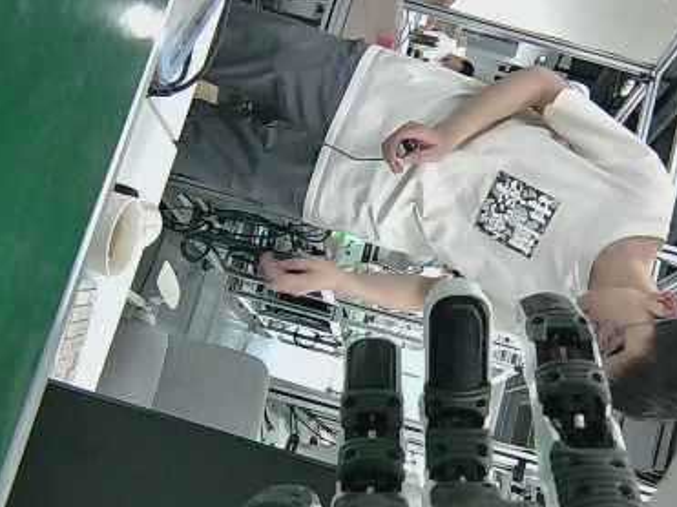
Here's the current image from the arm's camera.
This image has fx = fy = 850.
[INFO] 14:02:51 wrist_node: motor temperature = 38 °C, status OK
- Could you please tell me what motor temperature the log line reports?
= 38 °C
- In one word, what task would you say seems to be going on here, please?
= Teleoperation
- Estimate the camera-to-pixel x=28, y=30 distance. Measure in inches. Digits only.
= 8
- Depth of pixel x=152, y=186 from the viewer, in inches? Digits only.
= 48
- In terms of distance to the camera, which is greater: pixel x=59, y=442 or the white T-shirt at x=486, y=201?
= white T-shirt at x=486, y=201
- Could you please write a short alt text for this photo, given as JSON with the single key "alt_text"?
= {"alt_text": "Sideways view past robotic fingers of a person in a white T-shirt holding a small dark object with a cable in a cluttered workspace"}
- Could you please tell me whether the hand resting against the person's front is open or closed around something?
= Closed around something
